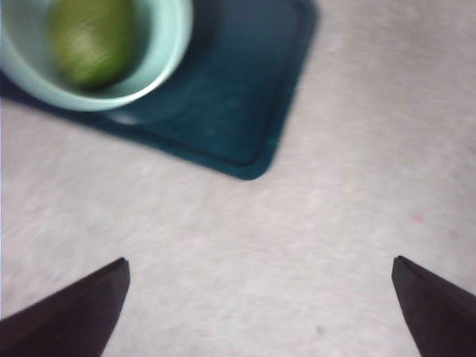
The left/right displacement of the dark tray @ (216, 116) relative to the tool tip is 37 millimetres to the left.
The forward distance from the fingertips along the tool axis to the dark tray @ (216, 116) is 190 millimetres.
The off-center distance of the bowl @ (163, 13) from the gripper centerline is 68 millimetres to the left.
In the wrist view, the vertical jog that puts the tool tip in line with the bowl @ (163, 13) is 91 millimetres up.
